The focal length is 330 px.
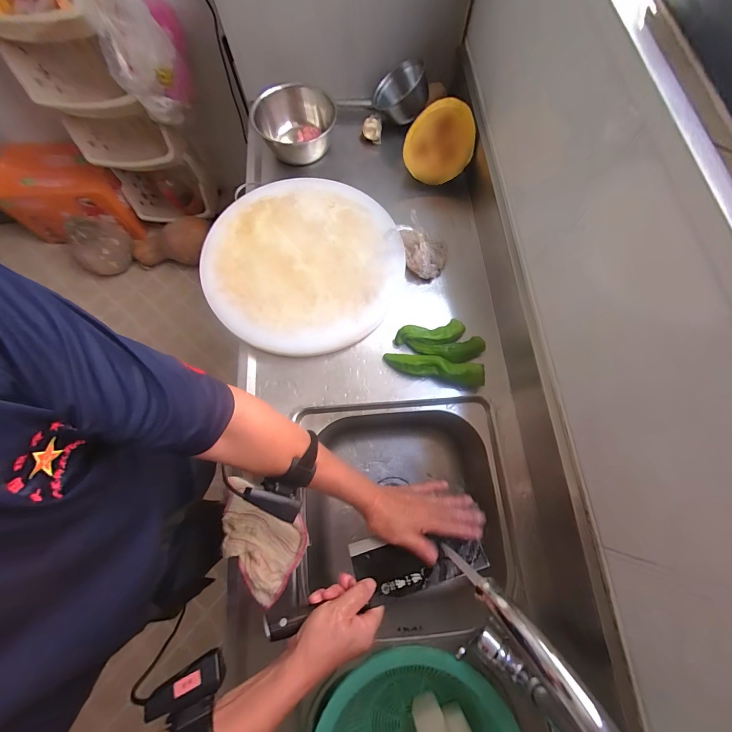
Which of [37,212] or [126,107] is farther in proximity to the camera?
[37,212]

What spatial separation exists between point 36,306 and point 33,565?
169 millimetres

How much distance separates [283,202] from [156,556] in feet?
2.26

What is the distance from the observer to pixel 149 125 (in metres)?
1.20

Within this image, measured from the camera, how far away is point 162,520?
38.3cm

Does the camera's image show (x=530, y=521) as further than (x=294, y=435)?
Yes

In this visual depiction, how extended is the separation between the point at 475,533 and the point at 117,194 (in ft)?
6.32

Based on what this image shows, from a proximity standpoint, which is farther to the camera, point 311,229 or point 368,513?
point 311,229

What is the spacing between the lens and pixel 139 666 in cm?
38.8

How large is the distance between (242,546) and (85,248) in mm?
1558

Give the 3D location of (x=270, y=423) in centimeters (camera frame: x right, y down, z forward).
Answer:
(-11.3, 6.8, 38.5)

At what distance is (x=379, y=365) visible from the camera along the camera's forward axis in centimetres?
63.7

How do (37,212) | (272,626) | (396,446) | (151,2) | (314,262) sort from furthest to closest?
(37,212), (151,2), (396,446), (314,262), (272,626)

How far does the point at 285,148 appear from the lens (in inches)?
29.30

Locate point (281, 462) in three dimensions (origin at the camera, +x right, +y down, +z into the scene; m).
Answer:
(-0.101, 0.116, 0.390)

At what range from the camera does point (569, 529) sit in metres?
0.59

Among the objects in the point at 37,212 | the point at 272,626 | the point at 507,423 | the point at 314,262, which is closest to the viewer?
the point at 272,626

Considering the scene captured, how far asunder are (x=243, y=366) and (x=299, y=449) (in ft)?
1.05

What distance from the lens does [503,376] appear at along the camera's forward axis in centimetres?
65.2

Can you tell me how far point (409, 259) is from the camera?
0.68 m

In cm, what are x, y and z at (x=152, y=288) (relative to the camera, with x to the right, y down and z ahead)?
(-102.9, -37.4, 157.0)

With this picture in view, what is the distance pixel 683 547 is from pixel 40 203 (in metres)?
2.17

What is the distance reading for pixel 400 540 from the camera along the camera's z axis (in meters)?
0.45
